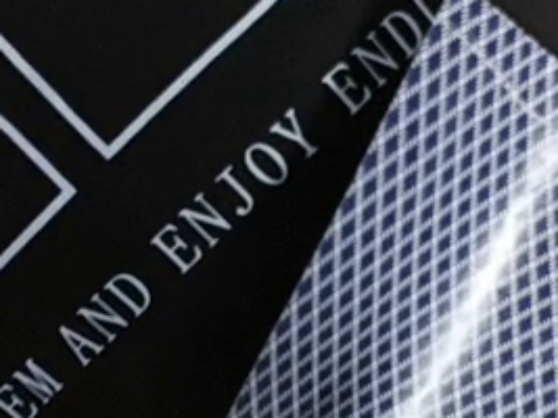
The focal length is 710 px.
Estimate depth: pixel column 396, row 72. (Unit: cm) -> 10.0 cm
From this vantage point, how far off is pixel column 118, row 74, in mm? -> 93 mm
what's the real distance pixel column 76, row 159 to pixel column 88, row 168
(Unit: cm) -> 0.2 cm
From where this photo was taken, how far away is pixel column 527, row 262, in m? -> 0.102 m
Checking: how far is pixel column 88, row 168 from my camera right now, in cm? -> 9.6 cm
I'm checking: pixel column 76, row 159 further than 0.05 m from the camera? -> yes
